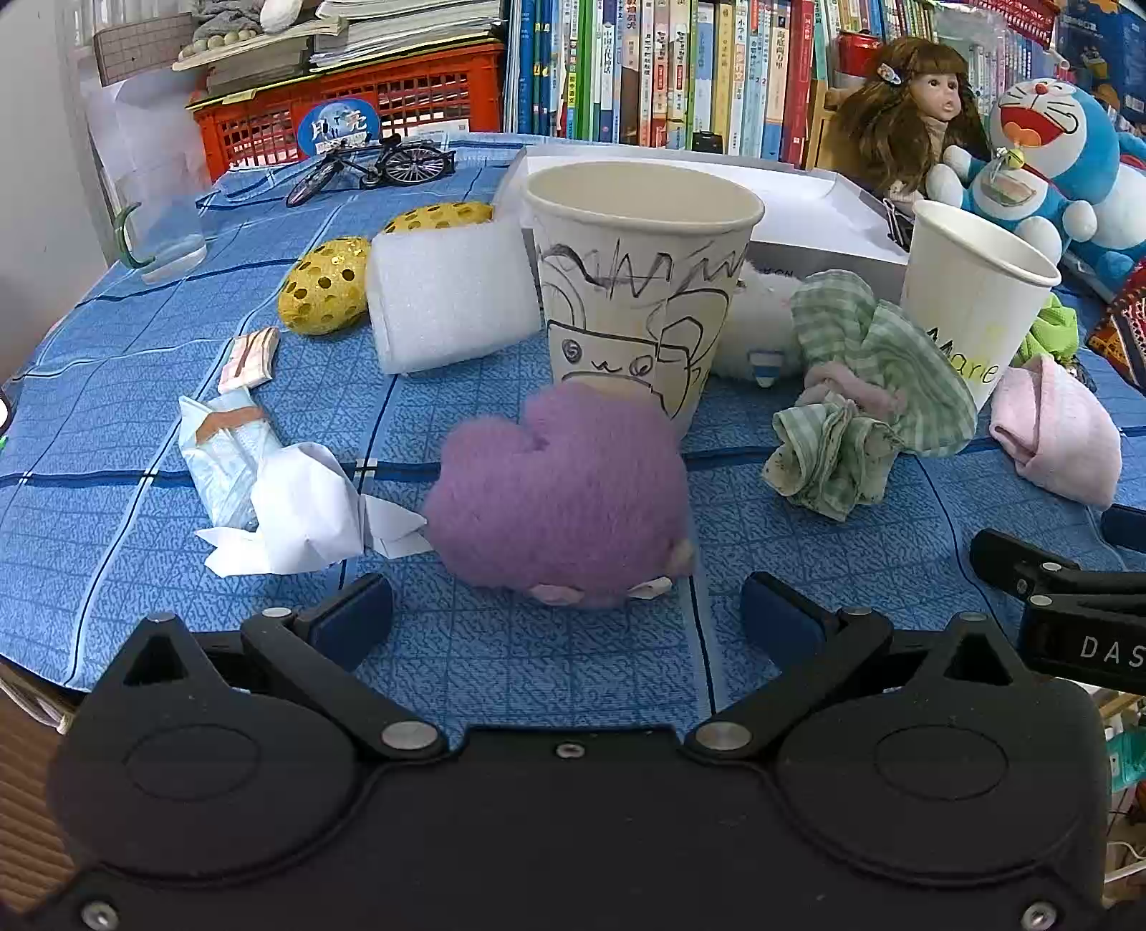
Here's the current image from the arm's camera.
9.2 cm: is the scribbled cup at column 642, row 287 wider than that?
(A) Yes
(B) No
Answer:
(B) No
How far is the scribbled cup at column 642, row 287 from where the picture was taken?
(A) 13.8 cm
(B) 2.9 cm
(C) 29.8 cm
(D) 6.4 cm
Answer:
(A) 13.8 cm
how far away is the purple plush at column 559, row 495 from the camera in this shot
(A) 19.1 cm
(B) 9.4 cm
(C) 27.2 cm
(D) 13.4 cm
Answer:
(D) 13.4 cm
